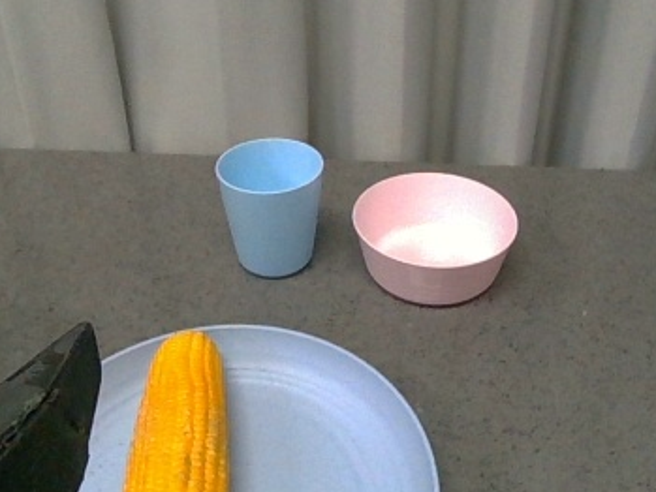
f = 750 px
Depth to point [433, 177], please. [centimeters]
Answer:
Somewhere near 60 cm.
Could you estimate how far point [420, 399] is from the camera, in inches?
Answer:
Roughly 19 in from the viewpoint.
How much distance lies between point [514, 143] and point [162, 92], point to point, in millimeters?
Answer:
About 337 mm, straight-line.
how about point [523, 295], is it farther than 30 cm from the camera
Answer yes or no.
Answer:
Yes
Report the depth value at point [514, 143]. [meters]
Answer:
0.71 m.
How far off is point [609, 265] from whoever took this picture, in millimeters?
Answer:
Point [609, 265] sits about 576 mm away.
